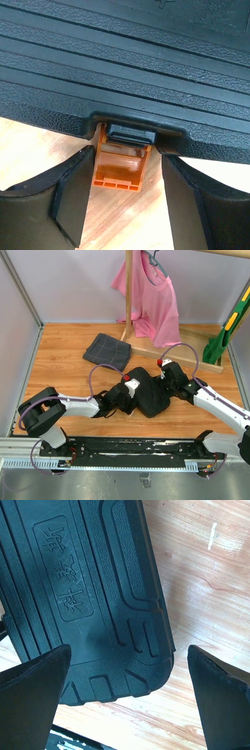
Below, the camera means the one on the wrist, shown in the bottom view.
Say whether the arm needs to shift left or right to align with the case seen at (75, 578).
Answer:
Looks like left.
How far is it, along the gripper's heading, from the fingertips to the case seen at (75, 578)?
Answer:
The case seen at (75, 578) is 44 mm ahead.
